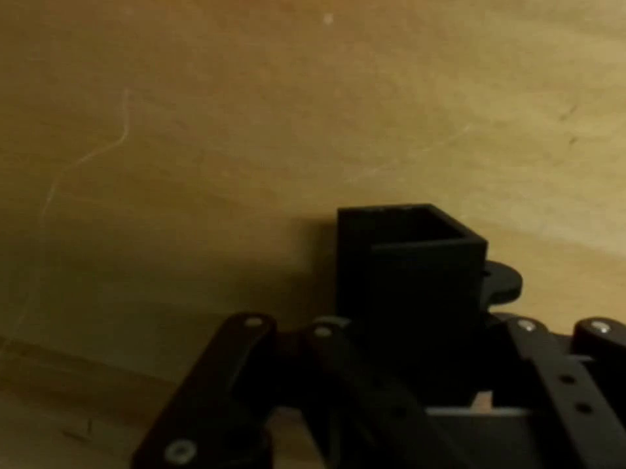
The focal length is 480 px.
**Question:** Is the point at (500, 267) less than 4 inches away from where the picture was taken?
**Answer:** no

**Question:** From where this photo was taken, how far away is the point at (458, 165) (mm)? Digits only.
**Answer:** 149

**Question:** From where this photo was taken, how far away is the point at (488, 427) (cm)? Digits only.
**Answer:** 9.0

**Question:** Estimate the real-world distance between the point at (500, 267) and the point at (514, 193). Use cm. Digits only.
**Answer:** 2.5

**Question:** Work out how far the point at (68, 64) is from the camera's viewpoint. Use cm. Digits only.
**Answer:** 15.9

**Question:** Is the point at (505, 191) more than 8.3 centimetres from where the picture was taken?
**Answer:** yes

